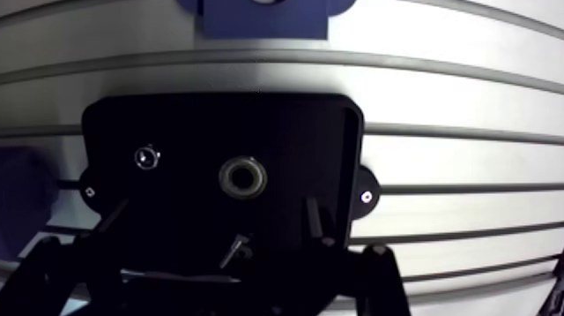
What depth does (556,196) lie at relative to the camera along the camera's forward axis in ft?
0.89

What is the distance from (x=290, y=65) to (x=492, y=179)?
0.664 ft

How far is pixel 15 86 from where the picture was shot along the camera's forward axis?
0.22 meters

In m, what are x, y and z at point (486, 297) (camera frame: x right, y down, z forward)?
(0.231, 0.154, 0.305)

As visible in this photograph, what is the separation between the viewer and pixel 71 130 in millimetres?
239

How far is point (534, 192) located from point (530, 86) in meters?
0.11

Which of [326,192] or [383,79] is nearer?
[383,79]

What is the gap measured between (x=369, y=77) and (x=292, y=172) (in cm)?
8.8

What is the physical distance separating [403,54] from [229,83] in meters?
0.12

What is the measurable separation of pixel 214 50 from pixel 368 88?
0.11 metres

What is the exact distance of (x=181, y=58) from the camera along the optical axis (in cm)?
22.2

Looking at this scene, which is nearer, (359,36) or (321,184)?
(359,36)

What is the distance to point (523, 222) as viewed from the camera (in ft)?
0.92

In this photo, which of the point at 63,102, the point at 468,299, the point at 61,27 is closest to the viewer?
the point at 61,27

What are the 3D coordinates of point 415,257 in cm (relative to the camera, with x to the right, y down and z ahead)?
(12.5, 9.2, 28.9)

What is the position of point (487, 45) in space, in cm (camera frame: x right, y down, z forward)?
(15.9, -8.8, 21.5)

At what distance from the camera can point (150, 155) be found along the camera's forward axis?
231 millimetres

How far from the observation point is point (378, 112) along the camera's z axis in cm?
23.6

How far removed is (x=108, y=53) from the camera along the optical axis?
0.700ft

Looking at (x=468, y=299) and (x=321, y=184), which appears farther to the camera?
(x=468, y=299)

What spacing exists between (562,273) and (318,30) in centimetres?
43.4

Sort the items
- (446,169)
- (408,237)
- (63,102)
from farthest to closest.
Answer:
1. (408,237)
2. (446,169)
3. (63,102)

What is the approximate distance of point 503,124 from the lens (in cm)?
24.0
